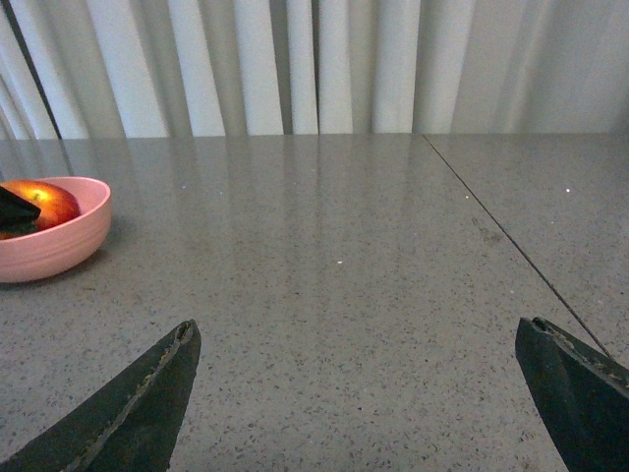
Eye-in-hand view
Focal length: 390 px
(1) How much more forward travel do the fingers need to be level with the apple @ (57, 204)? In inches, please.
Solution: 9.2 inches from the fingertips.
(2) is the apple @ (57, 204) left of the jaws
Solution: Yes
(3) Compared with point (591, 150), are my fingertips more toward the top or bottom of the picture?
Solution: The fingertips are nearer the bottom of the picture than point (591, 150).
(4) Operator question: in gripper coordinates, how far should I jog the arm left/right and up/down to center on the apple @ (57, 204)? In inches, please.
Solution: Shift 9.2 inches to the left and 2.8 inches down.
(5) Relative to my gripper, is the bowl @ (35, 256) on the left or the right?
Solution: For the bowl @ (35, 256), it's left.
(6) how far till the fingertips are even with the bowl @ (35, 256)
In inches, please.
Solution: Close to 6.8 inches.
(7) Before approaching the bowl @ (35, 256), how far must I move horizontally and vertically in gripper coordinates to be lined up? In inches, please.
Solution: The in-plane displacement from the gripper axis to the bowl @ (35, 256) amounts to 8.7 inches to the left and 3.5 inches down.
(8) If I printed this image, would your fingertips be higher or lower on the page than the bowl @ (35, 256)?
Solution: In the image, the fingertips appear lower than the bowl @ (35, 256).
